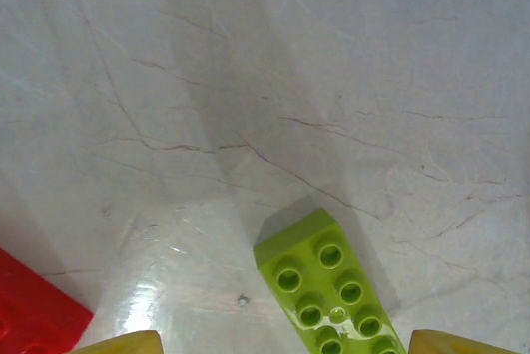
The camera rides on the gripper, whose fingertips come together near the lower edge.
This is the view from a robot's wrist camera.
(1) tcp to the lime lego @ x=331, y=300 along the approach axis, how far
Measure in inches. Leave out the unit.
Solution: 1.7
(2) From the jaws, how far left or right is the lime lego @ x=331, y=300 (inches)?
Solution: 0.7 to the right
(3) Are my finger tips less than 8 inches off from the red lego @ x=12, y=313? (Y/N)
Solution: Y
